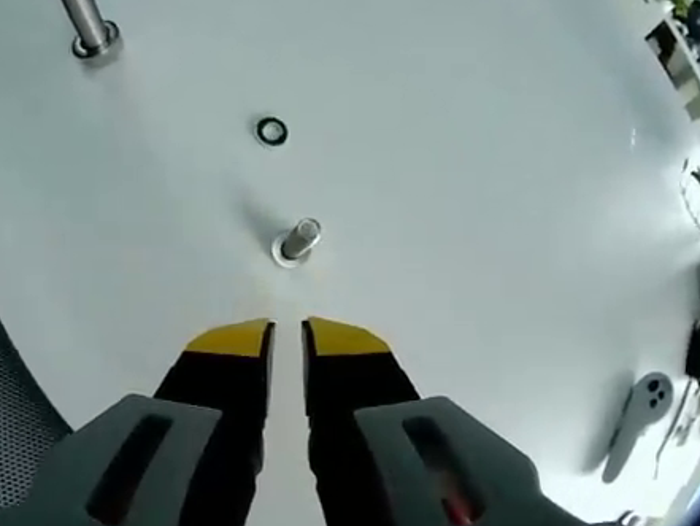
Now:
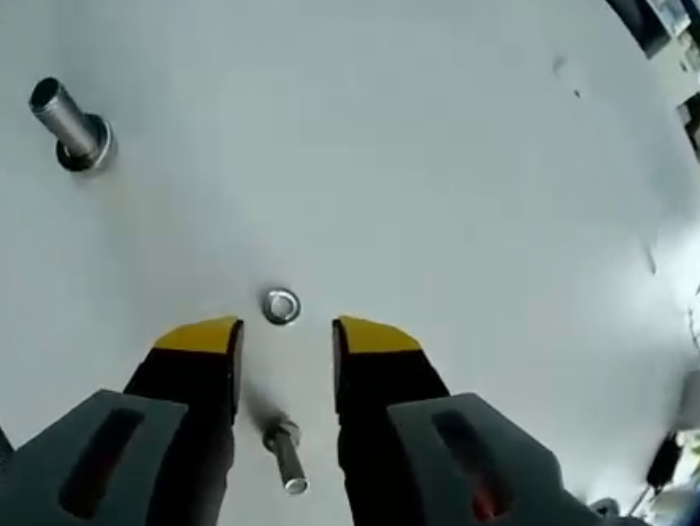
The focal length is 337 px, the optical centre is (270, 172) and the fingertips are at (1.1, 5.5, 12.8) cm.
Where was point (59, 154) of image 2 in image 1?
[74, 49]
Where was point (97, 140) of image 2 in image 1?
[107, 35]
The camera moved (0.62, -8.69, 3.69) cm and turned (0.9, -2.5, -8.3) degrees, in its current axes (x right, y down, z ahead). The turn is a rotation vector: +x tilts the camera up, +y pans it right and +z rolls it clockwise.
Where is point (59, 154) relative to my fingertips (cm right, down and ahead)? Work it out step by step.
In image 1: (74, 49)
Lens distortion: too large to triangulate
Depth by eye: about 16.3 cm
Right of the camera: about -11.9 cm
Down from the camera: about -1.0 cm
Offset = (right, down, depth) - fingertips = (-11.9, -1.0, 16.3) - (1.1, 5.5, 12.8) = (-13.0, -6.5, 3.5) cm
Would closing now pinch that exact spot? no
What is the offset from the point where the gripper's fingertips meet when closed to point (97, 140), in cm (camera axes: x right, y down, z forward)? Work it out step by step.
In image 1: (107, 35)
Lens distortion: too large to triangulate
Depth by eye: about 16.6 cm
Right of the camera: about -9.4 cm
Down from the camera: about -1.7 cm
Offset = (right, down, depth) - fingertips = (-9.4, -1.7, 16.6) - (1.1, 5.5, 12.8) = (-10.5, -7.2, 3.8) cm
Would closing now pinch that exact spot? no
